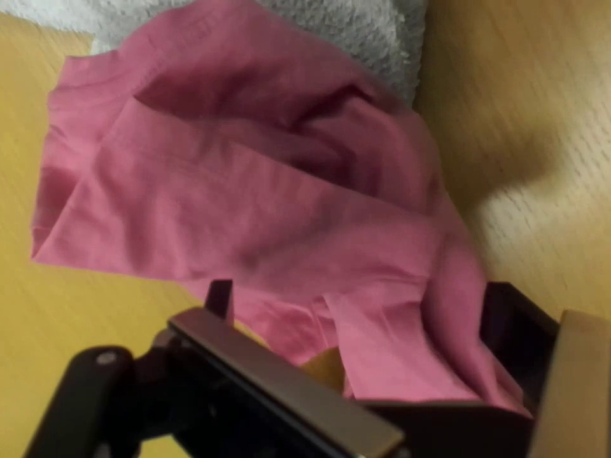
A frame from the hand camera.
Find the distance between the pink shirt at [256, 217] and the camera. 16.8 centimeters
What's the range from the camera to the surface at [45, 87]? 26.4 centimeters
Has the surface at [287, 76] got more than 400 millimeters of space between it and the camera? Nope
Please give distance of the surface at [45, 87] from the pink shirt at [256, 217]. 18.3 centimeters
